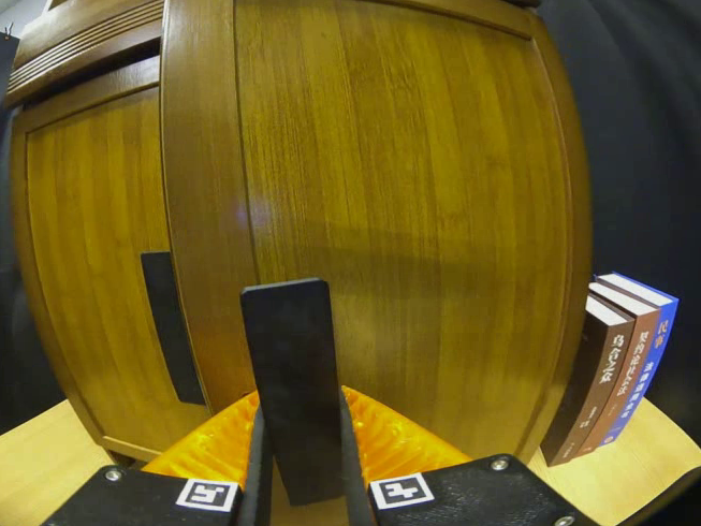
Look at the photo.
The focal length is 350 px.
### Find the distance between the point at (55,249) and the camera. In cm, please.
25.5 cm

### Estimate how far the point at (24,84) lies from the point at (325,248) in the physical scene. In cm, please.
40.3 cm

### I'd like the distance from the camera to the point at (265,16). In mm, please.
126 mm

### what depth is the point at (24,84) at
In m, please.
0.195 m

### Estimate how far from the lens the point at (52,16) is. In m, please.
0.177 m

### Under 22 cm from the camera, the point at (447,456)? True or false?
true

